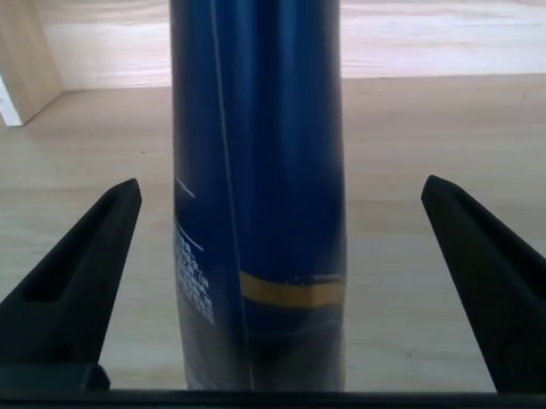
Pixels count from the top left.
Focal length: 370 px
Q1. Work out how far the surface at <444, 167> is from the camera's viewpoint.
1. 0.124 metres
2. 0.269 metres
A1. 2

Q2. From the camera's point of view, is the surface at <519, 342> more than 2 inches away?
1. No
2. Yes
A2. 2

